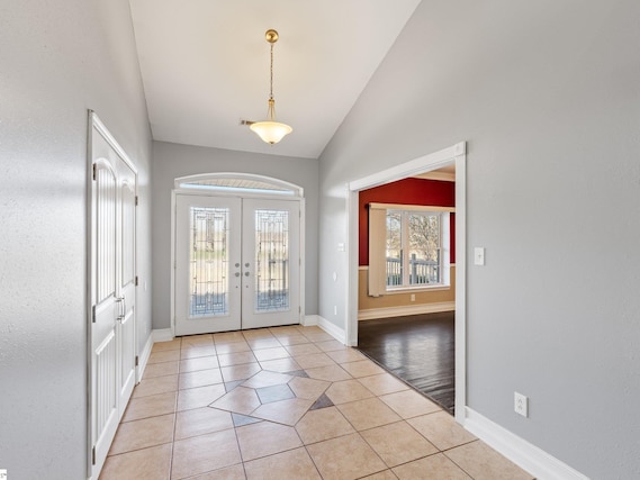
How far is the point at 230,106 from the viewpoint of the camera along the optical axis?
4.51 m

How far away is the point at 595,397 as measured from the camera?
5.81 feet

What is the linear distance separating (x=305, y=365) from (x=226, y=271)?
2.19m

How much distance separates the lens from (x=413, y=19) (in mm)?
3393

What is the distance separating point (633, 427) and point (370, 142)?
11.5 ft

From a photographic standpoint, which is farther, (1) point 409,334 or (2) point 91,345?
(1) point 409,334

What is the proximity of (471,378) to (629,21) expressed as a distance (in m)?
2.44

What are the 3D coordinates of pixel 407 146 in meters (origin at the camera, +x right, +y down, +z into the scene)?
(0.92, -0.97, 3.45)

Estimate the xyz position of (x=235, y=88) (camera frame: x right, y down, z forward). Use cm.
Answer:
(-105, -190, 423)

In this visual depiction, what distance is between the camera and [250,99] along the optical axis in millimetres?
4419

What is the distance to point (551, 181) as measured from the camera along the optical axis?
2006 millimetres

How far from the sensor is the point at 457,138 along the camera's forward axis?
276 centimetres

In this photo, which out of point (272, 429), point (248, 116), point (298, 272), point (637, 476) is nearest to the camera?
point (637, 476)

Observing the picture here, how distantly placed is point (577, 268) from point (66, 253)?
269 centimetres

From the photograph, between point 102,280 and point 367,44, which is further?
point 367,44

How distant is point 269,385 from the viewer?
3.46m

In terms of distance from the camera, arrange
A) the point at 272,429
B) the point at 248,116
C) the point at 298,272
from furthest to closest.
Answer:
the point at 298,272 → the point at 248,116 → the point at 272,429

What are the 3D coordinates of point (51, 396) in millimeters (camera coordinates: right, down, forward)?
(-1111, 648, 1436)

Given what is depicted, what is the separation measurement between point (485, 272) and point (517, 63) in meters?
1.48

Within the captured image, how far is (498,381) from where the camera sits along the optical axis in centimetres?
237

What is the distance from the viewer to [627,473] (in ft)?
5.33

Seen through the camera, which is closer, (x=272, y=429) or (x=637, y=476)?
(x=637, y=476)

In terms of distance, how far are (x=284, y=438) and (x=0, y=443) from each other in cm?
185
